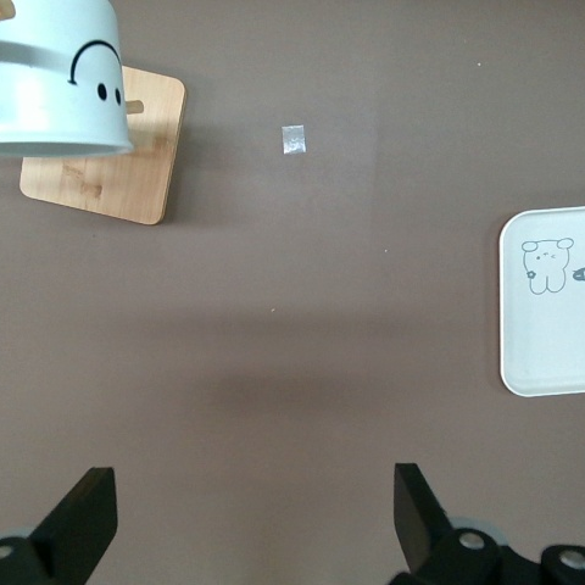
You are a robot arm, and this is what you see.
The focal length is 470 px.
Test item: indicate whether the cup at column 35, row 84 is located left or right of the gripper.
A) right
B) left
B) left
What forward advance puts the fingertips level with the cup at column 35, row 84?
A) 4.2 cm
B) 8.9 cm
B) 8.9 cm
